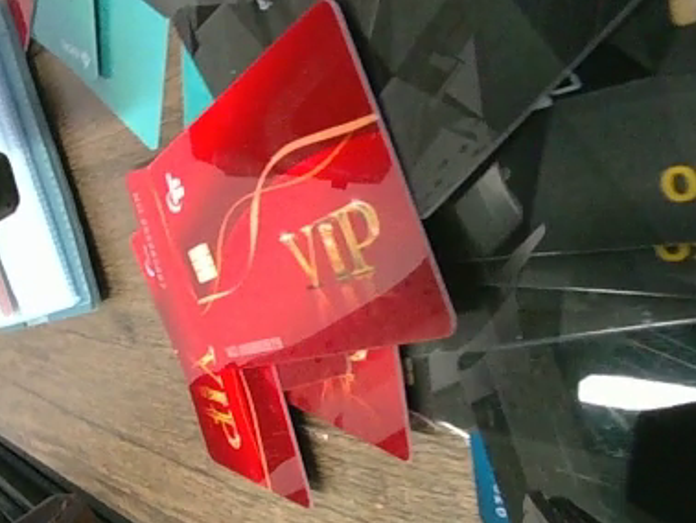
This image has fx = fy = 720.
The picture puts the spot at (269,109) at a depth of 12.9cm.
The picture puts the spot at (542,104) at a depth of 9.1cm.
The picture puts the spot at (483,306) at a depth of 10.9cm.
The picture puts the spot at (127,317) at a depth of 22.6cm.
